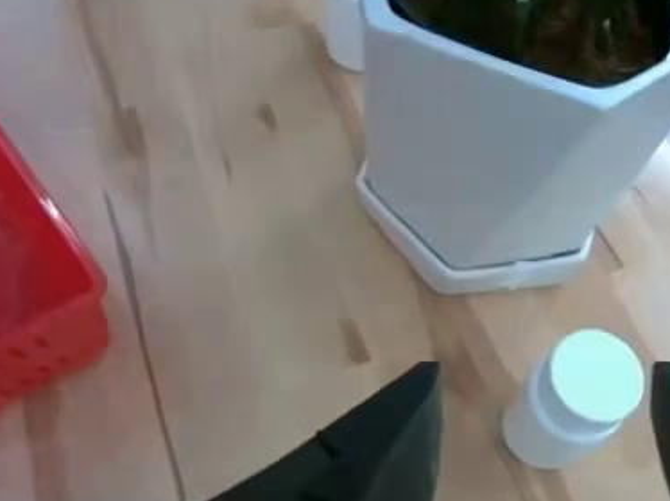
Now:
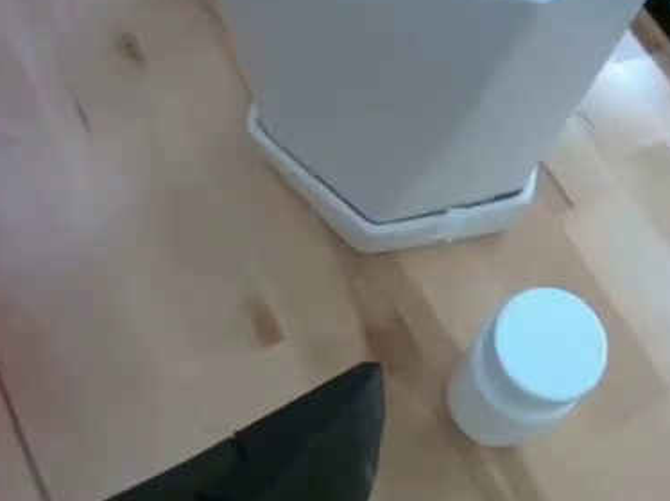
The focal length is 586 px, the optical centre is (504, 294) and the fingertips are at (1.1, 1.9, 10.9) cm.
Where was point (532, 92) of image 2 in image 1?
[594, 171]
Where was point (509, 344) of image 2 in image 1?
[561, 372]
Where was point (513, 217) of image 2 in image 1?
[569, 272]
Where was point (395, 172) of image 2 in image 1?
[476, 228]
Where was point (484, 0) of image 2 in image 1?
[556, 104]
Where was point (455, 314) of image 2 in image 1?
[515, 351]
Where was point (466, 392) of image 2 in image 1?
[519, 418]
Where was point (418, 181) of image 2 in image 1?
[491, 237]
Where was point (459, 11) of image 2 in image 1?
[541, 112]
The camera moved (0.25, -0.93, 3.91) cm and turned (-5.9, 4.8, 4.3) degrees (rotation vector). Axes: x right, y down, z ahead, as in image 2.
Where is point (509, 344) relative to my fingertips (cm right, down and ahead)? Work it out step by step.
Same point in image 1: (561, 372)
Lens distortion: small
With the camera's turn undone = (561, 372) rotated by (5.9, -4.8, -4.3) degrees = (515, 308)
Shift in y = 308 - 344 = -36 px
Pixels from centre = 308 - 294 = 14 px
Depth = (focal length * move down - pixels from centre * move ahead) / shift = (586 * (-0.93) - 14 * 3.91) / (-36) = (-544.98 - 54.74) / (-36) = -599.72 / (-36) = 16.7 cm
Right of the camera = (x - centre x) * depth / focal length = (509 - 504) * 16.7 / 586 = 0.1 cm
Down from the camera = (y - centre y) * depth / focal length = (344 - 294) * 16.7 / 586 = 1.4 cm
Offset = (right, down, depth) - fingertips = (0.1, 1.4, 16.7) - (1.1, 1.9, 10.9) = (-1.0, -0.5, 5.8) cm
Would the fingertips close on that exact spot? no
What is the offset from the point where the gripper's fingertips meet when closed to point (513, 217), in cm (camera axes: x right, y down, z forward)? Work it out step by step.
Same point in image 1: (569, 272)
Lens distortion: small
With the camera's turn undone = (569, 272) rotated by (5.9, -4.8, -4.3) degrees = (516, 208)
Shift in y = 208 - 217 = -9 px, too small to triangulate
Depth ≈ 25.8 cm
Right of the camera = (x - centre x) * depth / focal length = (513 - 504) * 25.8 / 586 = 0.4 cm
Down from the camera = (y - centre y) * depth / focal length = (217 - 294) * 25.8 / 586 = -3.4 cm
Offset = (right, down, depth) - fingertips = (0.4, -3.4, 25.8) - (1.1, 1.9, 10.9) = (-0.7, -5.3, 14.9) cm
Would the fingertips close on that exact spot? no
